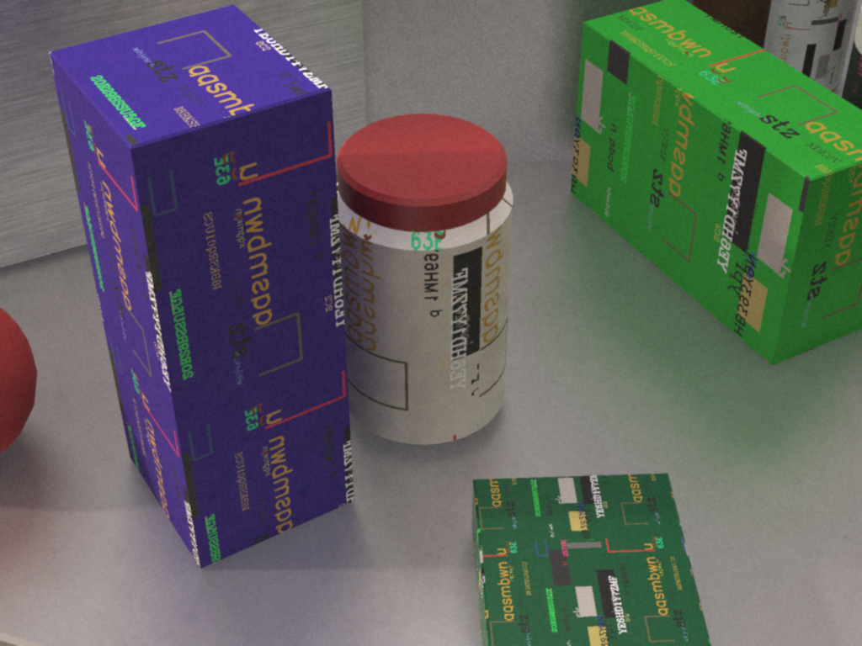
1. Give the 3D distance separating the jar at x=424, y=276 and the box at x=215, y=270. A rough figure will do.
96 mm
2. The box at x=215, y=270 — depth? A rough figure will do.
445 mm
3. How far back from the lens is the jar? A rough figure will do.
512 mm
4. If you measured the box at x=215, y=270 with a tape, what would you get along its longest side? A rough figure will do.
203 mm
